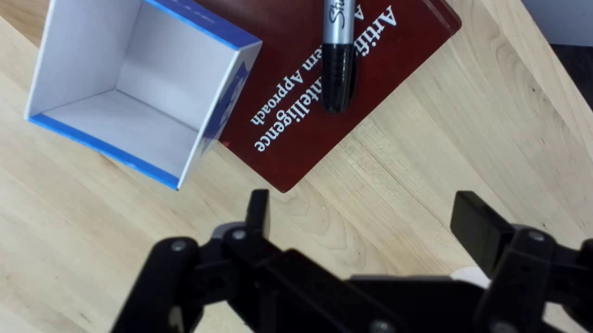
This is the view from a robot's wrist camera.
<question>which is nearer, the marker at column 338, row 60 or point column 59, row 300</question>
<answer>the marker at column 338, row 60</answer>
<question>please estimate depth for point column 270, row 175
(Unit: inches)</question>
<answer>11.6 in</answer>
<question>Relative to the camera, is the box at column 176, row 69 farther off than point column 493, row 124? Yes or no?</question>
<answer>no</answer>
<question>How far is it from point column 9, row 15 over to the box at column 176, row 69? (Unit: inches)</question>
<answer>6.1 in</answer>
